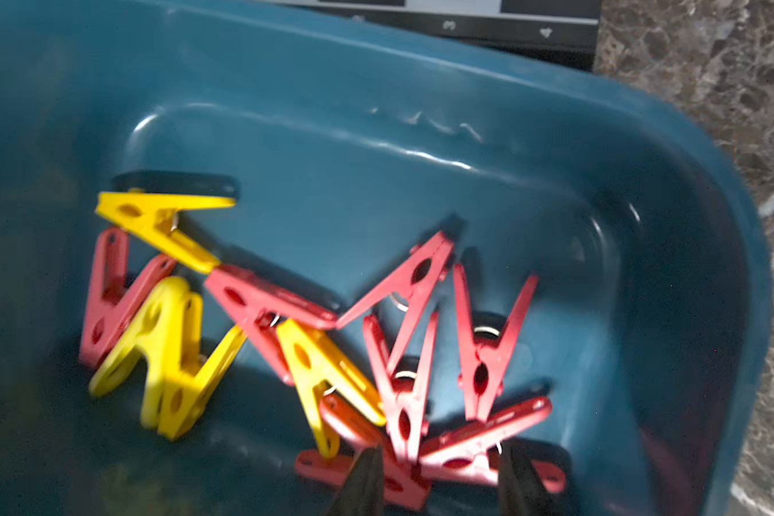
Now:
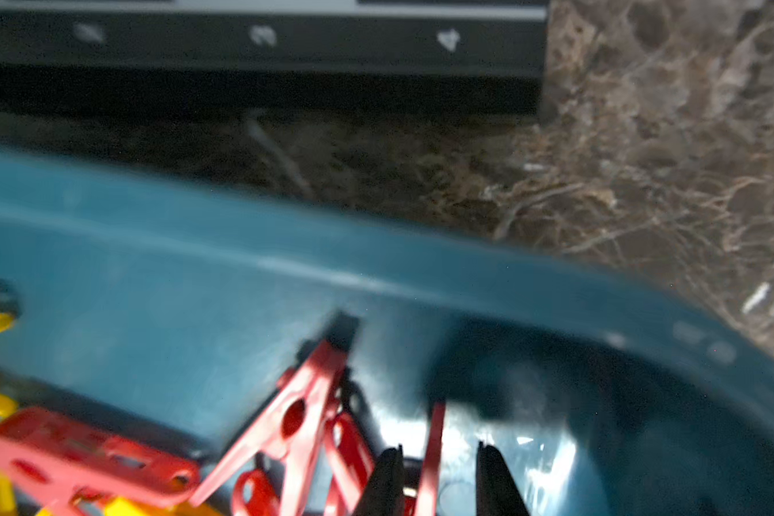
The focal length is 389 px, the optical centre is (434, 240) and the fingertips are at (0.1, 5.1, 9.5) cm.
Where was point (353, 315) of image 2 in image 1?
[462, 218]
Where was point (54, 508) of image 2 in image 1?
[244, 324]
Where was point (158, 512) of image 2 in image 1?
[314, 331]
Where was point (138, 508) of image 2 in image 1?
[300, 328]
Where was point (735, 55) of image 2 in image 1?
[710, 65]
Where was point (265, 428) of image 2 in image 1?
[399, 277]
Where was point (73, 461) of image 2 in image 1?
[263, 291]
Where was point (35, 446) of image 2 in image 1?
[241, 279]
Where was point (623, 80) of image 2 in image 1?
[640, 76]
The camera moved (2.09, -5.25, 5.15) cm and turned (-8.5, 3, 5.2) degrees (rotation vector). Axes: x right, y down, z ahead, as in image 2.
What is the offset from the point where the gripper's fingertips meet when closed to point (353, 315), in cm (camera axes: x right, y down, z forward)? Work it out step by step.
In image 1: (462, 218)
Lens distortion: small
Corrected for the turn = (462, 218) rotated by (8.5, -3, -5.2) degrees = (437, 158)
Shift in y = 158 - 315 = -157 px
Pixels from centre = 158 - 240 = -82 px
Depth = (focal length * move down - pixels from centre * move ahead) / shift = (389 * (-5.25) - (-82) * 5.15) / (-157) = (-2042.25 - (-422.3)) / (-157) = -1619.95 / (-157) = 10.3 cm
Right of the camera ≈ -2.1 cm
Down from the camera ≈ 1.8 cm
From the fingertips = (right, down, depth) - fingertips = (-2.1, 1.8, 10.3) - (0.1, 5.1, 9.5) = (-2.2, -3.3, 0.8) cm
Between the fingers? no
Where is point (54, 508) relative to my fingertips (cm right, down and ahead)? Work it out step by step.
In image 1: (244, 324)
Lens distortion: small
Corrected for the turn = (244, 324) rotated by (8.5, -3, -5.2) degrees = (229, 284)
Shift in y = 284 - 508 = -224 px
Pixels from centre = 284 - 240 = 44 px
Depth = (focal length * move down - pixels from centre * move ahead) / shift = (389 * (-5.25) - 44 * 5.15) / (-224) = (-2042.25 - 226.6) / (-224) = -2268.85 / (-224) = 10.1 cm
Right of the camera ≈ -9.9 cm
Down from the camera ≈ 6.5 cm
From the fingertips = (right, down, depth) - fingertips = (-9.9, 6.5, 10.1) - (0.1, 5.1, 9.5) = (-10.0, 1.4, 0.6) cm
Between the fingers? no
